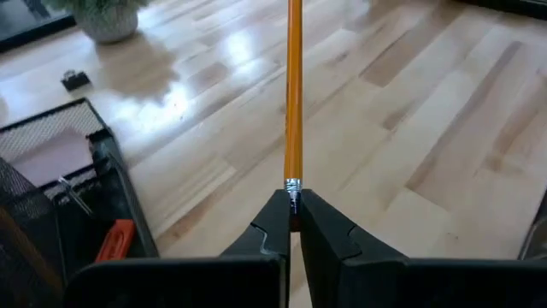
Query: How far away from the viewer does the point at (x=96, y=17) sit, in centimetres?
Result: 40.7
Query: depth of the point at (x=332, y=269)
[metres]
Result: 0.062
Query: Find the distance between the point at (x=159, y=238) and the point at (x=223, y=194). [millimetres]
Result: 66
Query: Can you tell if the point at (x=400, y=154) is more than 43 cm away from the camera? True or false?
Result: False
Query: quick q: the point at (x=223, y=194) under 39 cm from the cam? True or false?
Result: True
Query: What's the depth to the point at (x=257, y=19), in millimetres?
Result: 498
